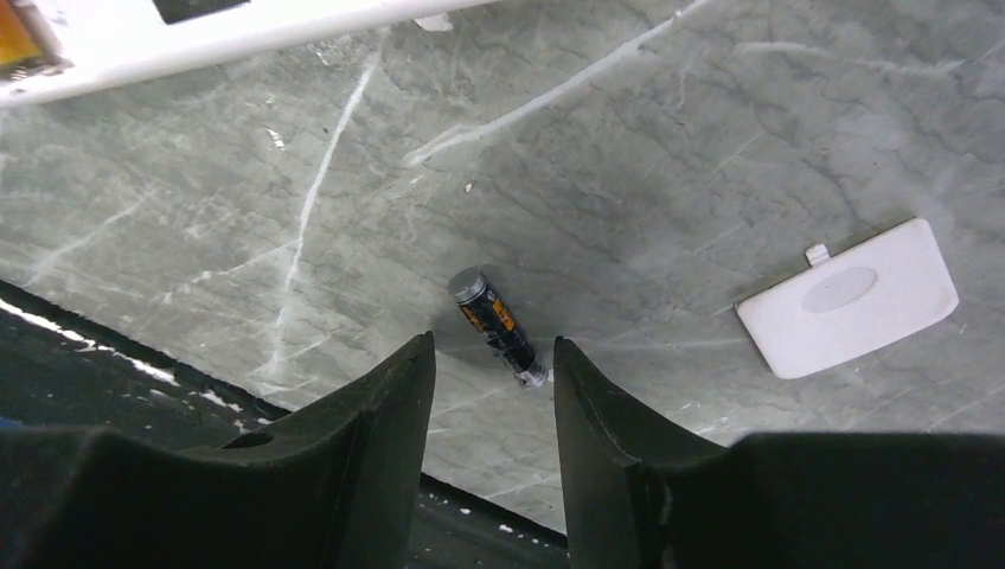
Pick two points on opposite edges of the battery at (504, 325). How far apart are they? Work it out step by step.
Actual size ≈ 1.1 cm
Edges: (485, 340), (515, 317)
Apparent size = sqrt((515 - 485)^2 + (340 - 317)^2) = 38 px
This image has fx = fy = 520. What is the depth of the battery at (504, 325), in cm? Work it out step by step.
Depth = focal length * actual size / apparent size = 520 * 1.1 / 38 = 15.1 cm
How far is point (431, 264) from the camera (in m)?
0.14
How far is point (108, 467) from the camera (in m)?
0.03
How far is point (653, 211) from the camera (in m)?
0.13
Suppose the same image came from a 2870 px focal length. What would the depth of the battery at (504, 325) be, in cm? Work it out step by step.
Depth = focal length * actual size / apparent size = 2870 * 1.1 / 38 = 83.1 cm
